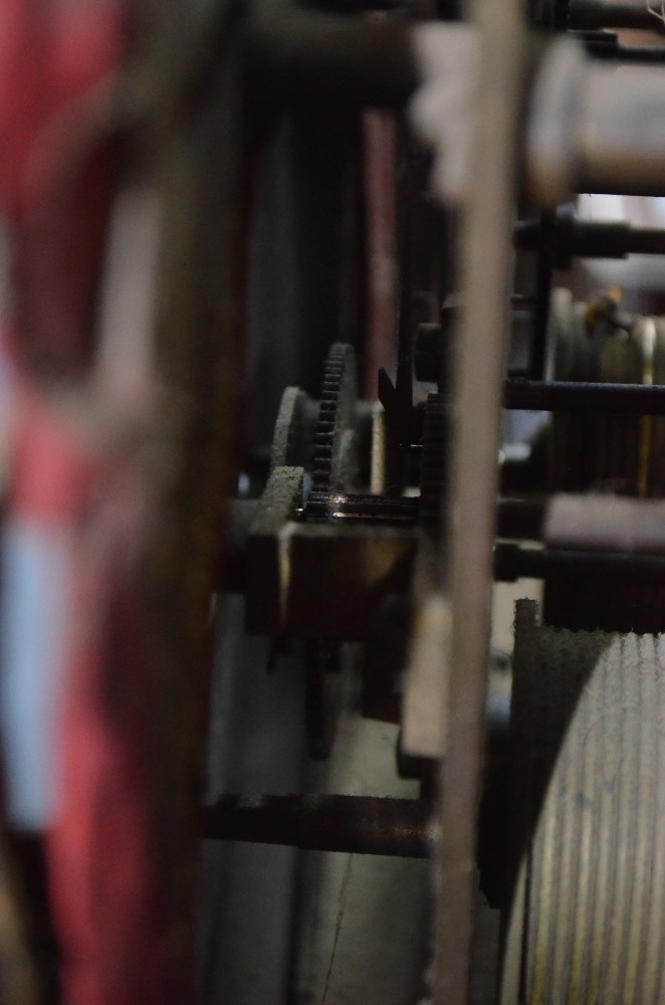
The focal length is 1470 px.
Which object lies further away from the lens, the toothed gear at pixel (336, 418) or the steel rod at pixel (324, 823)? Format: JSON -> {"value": "toothed gear"}
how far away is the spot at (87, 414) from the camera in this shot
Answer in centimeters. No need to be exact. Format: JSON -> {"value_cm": 66}
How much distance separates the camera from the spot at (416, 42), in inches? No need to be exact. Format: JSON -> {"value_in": 27}
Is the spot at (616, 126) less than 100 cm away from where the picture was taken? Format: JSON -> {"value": true}
